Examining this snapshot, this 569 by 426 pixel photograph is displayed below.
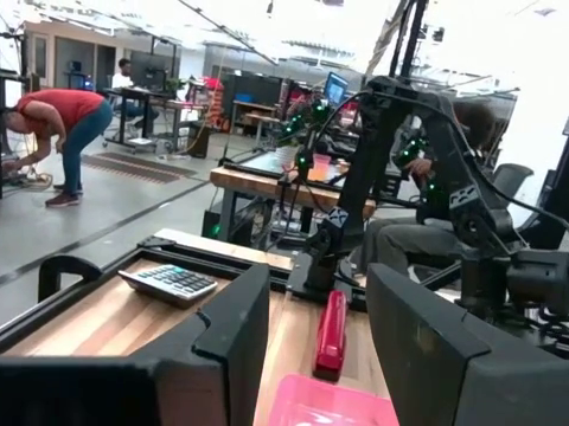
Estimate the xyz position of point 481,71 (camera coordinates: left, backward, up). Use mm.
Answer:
(-2345, -4508, 1683)

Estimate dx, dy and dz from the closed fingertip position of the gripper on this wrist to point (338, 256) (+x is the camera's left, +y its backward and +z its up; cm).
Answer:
(-9.2, -62.9, -6.3)

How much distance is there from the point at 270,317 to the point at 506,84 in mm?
4945

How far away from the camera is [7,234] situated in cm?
270.3

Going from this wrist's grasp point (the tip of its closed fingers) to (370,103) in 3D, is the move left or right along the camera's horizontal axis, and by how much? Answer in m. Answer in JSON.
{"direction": "right", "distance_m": 0.133}

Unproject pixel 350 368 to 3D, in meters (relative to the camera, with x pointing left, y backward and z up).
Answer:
(-0.099, -0.572, -0.234)

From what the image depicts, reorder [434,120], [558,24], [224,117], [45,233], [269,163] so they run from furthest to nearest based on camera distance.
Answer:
[224,117]
[558,24]
[45,233]
[269,163]
[434,120]

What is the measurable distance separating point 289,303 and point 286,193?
1.04 m

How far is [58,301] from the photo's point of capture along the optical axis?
579 mm

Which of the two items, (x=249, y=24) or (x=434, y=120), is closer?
(x=434, y=120)

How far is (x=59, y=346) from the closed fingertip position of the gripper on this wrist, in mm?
532

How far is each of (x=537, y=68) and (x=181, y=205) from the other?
413.5cm

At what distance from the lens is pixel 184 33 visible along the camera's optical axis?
5353 mm

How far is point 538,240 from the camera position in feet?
2.14

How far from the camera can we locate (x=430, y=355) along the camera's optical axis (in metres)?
0.07

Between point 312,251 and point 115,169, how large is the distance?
15.563ft

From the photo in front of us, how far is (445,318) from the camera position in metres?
0.07

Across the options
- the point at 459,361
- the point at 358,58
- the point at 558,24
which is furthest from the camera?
the point at 358,58

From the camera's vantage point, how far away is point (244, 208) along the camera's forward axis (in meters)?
2.29

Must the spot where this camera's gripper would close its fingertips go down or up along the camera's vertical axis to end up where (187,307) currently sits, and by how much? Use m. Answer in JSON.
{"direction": "down", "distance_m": 0.141}

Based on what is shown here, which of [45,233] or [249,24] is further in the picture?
[249,24]

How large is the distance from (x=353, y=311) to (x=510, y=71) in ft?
15.74

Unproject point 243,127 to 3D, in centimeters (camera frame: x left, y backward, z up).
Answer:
(59.5, -560.7, 125.0)

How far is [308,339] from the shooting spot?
0.63 meters

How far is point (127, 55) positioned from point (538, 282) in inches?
236.96

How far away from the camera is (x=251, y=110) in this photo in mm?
5505
